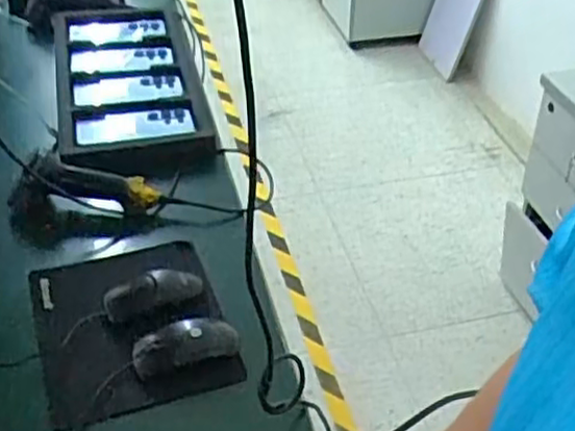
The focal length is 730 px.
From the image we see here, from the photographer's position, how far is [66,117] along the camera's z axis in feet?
3.488

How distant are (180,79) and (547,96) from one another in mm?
811

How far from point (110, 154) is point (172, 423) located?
449 millimetres

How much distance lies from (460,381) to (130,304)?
3.475ft

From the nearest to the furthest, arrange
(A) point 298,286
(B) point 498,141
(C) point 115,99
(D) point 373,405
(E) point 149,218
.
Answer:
(E) point 149,218 → (C) point 115,99 → (D) point 373,405 → (A) point 298,286 → (B) point 498,141

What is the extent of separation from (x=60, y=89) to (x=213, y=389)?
0.611 m

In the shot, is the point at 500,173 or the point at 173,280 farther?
the point at 500,173

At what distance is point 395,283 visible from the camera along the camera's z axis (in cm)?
186.2

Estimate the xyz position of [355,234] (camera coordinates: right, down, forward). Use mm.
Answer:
(186, 52, 1988)

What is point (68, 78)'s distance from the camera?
3.706ft

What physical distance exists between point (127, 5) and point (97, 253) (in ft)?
1.975

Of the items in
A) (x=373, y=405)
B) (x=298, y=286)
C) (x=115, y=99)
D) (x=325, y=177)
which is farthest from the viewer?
(x=325, y=177)

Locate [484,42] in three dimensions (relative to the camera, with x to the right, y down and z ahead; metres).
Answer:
(0.705, -0.619, 2.596)

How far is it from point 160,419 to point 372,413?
36.81 inches

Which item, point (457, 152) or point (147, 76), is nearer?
point (147, 76)

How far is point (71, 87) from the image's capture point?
1124 millimetres

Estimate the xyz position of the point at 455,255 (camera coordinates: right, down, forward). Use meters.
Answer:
(0.453, 0.108, 1.958)

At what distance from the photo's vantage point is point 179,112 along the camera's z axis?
3.588ft

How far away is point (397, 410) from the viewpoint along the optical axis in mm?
1594

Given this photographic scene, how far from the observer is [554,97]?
1545 mm

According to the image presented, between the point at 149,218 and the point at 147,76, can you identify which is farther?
the point at 147,76

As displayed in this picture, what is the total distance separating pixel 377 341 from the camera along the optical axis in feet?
5.625

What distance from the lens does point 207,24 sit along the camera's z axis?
278.8 cm
